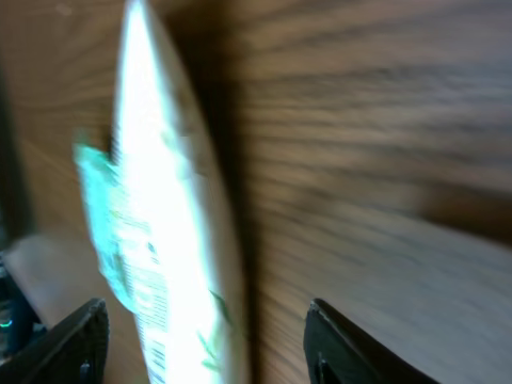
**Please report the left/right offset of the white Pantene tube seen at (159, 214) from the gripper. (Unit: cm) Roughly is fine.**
2 to the left

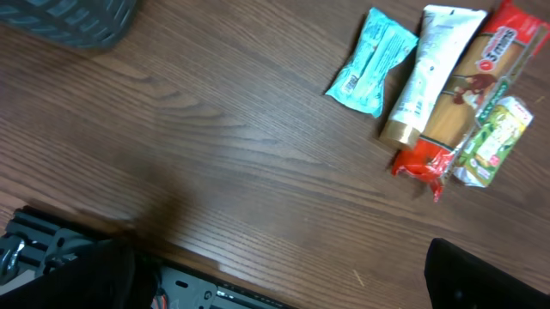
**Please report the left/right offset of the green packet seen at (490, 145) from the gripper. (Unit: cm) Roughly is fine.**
32 to the right

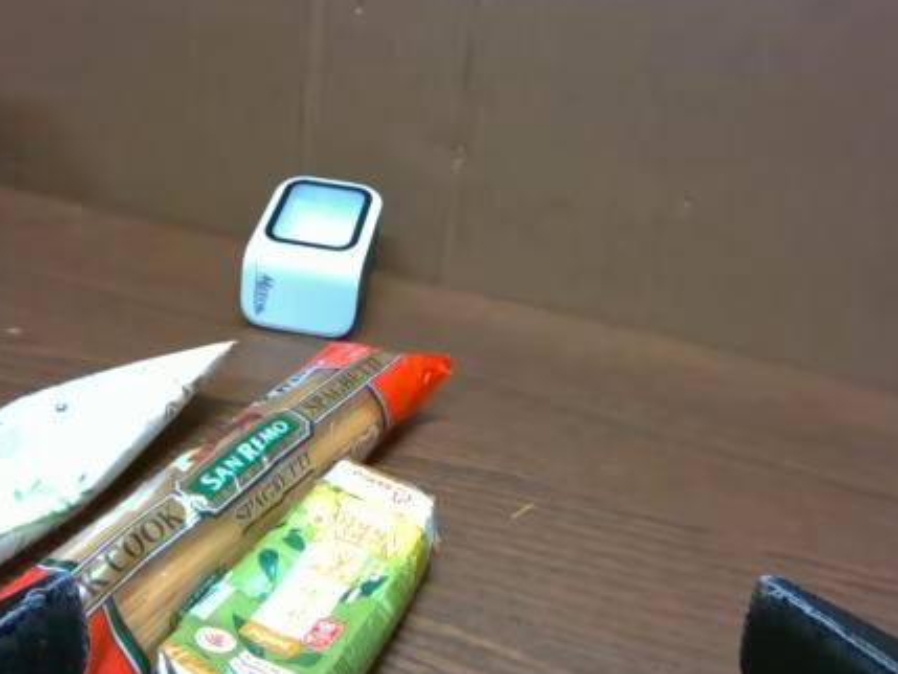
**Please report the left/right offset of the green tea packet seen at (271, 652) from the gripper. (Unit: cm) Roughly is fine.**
5 to the left

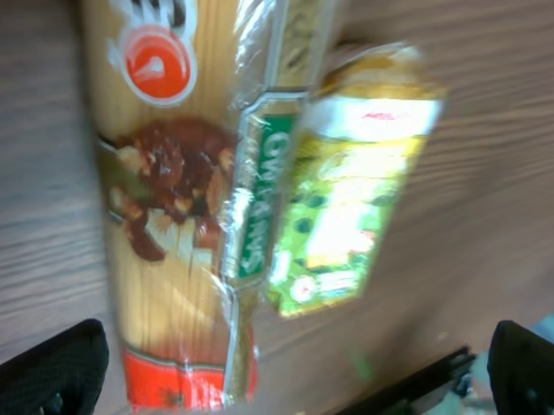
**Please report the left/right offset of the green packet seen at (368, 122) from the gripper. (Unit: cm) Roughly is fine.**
3 to the right

